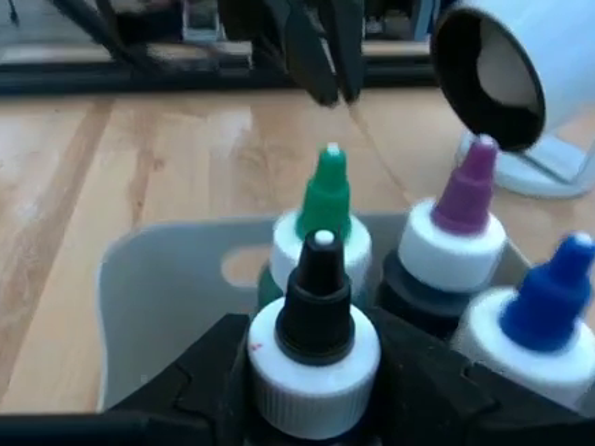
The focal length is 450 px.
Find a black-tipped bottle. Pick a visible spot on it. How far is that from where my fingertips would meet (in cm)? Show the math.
Where the fingertips would meet: at (306, 323), depth: about 10.9 cm
Black-tipped bottle: at (316, 322), depth: about 8.1 cm
Ahead = object depth - fingertip depth = 8.1 - 10.9 = -2.8 cm
Right of the fingertips: about -0.1 cm
Down from the fingertips: about -0.5 cm
Total distance = sqrt(ahead^2 + right^2 + down^2) = sqrt((-2.8)^2 + (-0.1)^2 + (-0.5)^2) = 2.8 cm
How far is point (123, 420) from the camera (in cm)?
3.6
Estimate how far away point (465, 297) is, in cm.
12.0
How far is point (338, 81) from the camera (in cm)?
16.8
